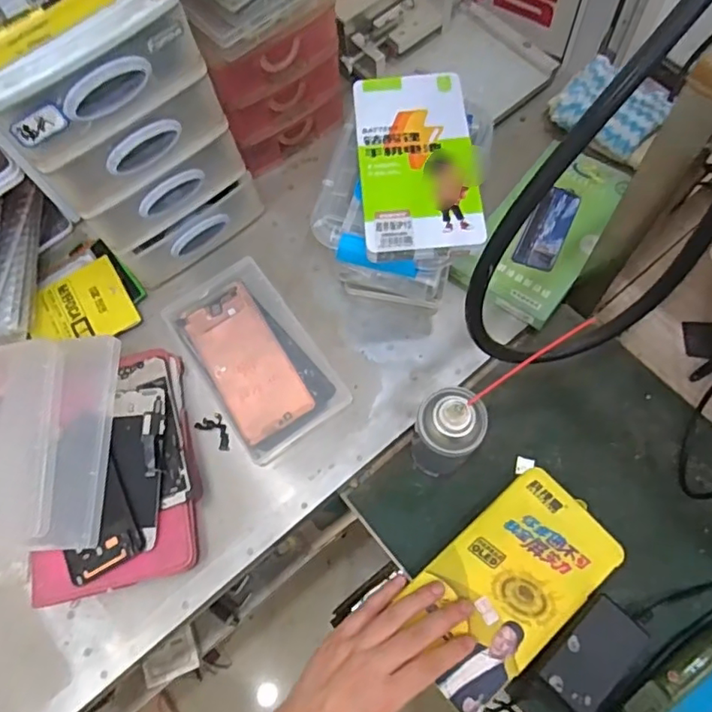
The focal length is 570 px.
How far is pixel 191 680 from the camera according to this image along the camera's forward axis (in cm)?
114.7

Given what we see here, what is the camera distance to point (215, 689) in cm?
114.1

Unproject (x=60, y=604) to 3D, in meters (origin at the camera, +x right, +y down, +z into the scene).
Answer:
(-0.254, 0.214, 0.489)

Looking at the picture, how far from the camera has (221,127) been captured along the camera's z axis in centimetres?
50.2

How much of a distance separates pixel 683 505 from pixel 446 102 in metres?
0.41

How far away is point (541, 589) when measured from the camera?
47.4cm

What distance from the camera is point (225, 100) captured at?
1.704 ft

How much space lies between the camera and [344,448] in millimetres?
521

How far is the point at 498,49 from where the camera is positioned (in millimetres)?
647

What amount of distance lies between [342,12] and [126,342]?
430 millimetres

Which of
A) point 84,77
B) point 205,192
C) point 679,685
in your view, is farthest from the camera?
point 205,192

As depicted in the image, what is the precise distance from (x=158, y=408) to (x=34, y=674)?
0.780 ft

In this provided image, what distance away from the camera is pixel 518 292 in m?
0.55

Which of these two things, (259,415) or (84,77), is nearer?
(84,77)

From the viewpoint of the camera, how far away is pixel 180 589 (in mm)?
490

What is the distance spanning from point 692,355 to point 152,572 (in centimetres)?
53.9

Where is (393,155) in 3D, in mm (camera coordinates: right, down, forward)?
(31, -167, 471)

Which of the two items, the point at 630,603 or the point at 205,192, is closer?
the point at 630,603

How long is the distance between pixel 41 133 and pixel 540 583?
0.52 metres

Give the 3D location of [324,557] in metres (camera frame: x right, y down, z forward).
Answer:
(-0.068, 0.427, 1.203)

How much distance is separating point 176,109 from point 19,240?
23.7 cm

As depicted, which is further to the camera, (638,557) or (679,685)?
(638,557)

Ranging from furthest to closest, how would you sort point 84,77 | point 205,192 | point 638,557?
point 205,192
point 638,557
point 84,77
